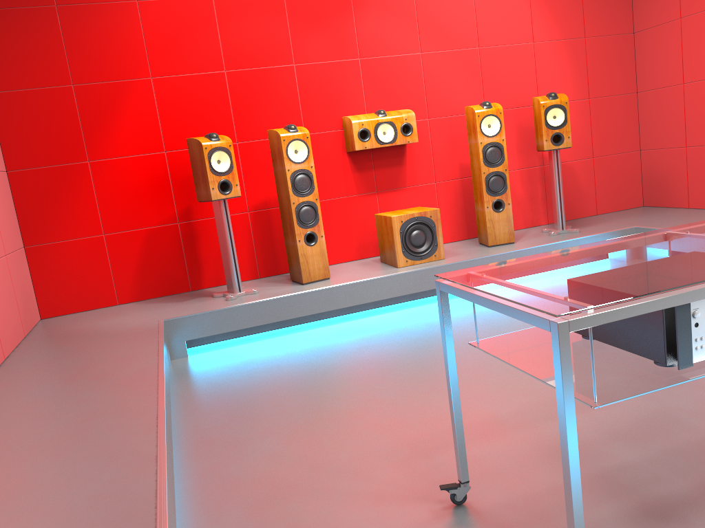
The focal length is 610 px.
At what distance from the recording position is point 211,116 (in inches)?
169

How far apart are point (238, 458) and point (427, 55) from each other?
353cm

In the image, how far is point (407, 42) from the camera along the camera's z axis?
4.65 meters

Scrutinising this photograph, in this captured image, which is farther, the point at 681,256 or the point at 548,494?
the point at 548,494

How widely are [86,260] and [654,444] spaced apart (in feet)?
11.8

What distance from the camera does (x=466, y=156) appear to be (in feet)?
16.1

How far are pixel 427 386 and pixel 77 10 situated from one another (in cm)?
329

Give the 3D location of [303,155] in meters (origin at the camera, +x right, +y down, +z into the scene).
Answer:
(-0.32, -0.71, 3.98)

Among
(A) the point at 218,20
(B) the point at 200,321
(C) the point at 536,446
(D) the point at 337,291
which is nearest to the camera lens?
(C) the point at 536,446

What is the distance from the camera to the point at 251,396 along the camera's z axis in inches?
113

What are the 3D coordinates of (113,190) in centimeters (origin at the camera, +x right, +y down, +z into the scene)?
(-163, -50, 416)

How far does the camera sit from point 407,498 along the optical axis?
186 centimetres

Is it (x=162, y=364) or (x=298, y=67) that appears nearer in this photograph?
(x=162, y=364)

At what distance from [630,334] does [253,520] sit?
1.21 m

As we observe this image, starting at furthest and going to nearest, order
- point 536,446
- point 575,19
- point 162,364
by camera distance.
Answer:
point 575,19
point 162,364
point 536,446

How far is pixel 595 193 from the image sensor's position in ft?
17.5

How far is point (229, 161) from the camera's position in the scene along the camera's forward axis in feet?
12.6

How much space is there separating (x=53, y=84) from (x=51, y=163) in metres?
0.51

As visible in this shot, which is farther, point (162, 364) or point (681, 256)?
point (162, 364)

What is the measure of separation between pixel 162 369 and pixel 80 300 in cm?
188

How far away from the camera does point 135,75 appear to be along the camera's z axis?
162 inches

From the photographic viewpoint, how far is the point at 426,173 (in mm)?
4826

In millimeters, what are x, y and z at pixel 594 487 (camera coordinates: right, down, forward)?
(705, 653, 1778)
